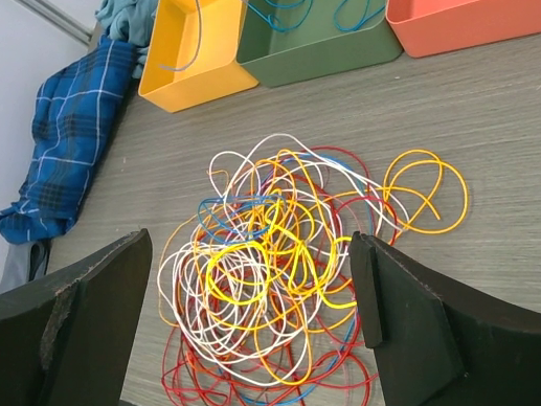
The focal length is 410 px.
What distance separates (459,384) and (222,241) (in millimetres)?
405

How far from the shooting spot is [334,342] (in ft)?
1.203

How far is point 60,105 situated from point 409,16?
59.2 cm

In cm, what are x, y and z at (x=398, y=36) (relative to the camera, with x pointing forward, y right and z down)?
(37.9, 11.8, -15.5)

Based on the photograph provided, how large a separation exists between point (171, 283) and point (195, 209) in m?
0.096

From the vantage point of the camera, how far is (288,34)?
1.716 ft

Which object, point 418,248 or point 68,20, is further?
point 68,20

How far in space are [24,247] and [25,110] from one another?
31.0cm

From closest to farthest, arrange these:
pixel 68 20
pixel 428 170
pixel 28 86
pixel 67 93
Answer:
pixel 428 170, pixel 67 93, pixel 28 86, pixel 68 20

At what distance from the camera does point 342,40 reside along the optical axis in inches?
15.73

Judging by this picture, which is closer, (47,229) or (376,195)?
(376,195)

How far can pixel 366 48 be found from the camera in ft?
1.337

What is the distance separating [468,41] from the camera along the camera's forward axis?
1.215 ft

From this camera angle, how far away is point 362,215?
0.389m

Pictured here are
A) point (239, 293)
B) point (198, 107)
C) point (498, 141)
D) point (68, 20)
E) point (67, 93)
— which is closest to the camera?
point (498, 141)

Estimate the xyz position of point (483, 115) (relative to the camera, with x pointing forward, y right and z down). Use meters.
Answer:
(0.357, 0.185, -0.076)

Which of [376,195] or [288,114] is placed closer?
[376,195]

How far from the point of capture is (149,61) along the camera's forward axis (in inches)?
23.43

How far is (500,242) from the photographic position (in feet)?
1.053

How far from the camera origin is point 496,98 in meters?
0.355

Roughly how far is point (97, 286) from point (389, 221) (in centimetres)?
31.0

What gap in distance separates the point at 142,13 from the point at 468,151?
0.550m

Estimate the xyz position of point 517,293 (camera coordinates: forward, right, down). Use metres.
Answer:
(0.305, 0.181, 0.066)
